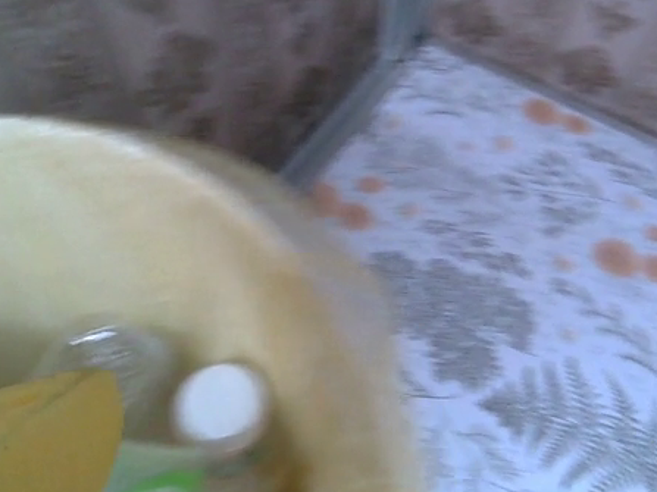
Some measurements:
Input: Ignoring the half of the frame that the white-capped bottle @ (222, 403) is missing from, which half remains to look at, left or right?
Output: left
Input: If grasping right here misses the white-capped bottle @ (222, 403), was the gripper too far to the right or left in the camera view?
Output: right
